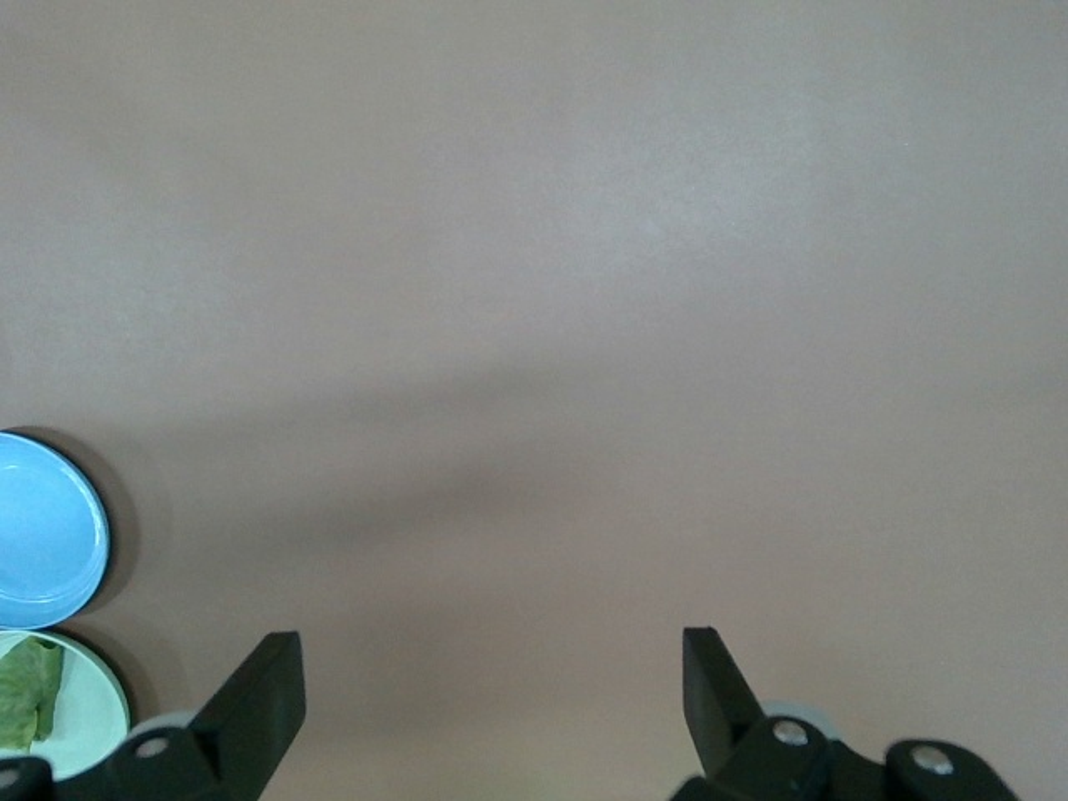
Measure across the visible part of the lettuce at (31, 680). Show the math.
True size ~ 10.8 cm
Opposite edges: (31, 638), (31, 743)
Size in pixels = 743 - 638 = 105 px
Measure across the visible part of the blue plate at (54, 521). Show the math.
True size ~ 17.0 cm
Opposite edges: (54, 451), (54, 623)
Size in pixels = 623 - 451 = 172 px
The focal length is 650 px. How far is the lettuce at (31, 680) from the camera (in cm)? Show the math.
Depth = focal length * true size / size in pixels = 650 * 10.8 / 105 = 66.9 cm
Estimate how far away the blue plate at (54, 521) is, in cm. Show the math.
Depth = focal length * true size / size in pixels = 650 * 17.0 / 172 = 64.2 cm
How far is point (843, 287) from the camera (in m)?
0.561
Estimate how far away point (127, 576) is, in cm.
63.9
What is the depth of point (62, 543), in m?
0.625
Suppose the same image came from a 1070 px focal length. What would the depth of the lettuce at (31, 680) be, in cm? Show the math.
Depth = focal length * true size / size in pixels = 1070 * 10.8 / 105 = 110.1 cm
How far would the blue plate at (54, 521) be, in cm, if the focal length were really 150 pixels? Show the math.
Depth = focal length * true size / size in pixels = 150 * 17.0 / 172 = 14.8 cm
